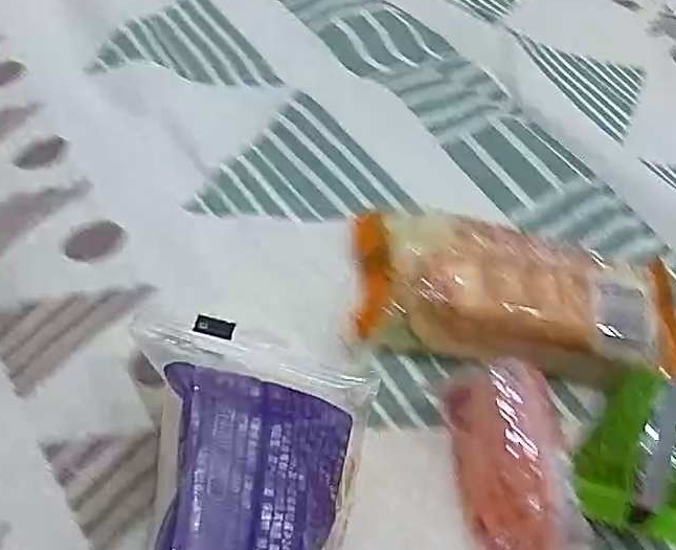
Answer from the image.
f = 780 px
Please tell me whether the spot at pixel (x=538, y=225) or the spot at pixel (x=81, y=299) is farther from the camera. Reply in plain English.
Looking at the spot at pixel (x=538, y=225) and the spot at pixel (x=81, y=299), the one further back is the spot at pixel (x=538, y=225).
Which is farther from the spot the photo was taken from, the spot at pixel (x=629, y=483) or the spot at pixel (x=343, y=79)? Reply in plain English.
Of the spot at pixel (x=629, y=483) and the spot at pixel (x=343, y=79), the one sitting further away is the spot at pixel (x=343, y=79).
depth of the spot at pixel (x=226, y=268)
Reply in plain English.
From the viewpoint of this photo, the spot at pixel (x=226, y=268) is 222 mm away.
Does the gap between the lens and the spot at pixel (x=376, y=541) exceed 200 mm? (Y/N)
N
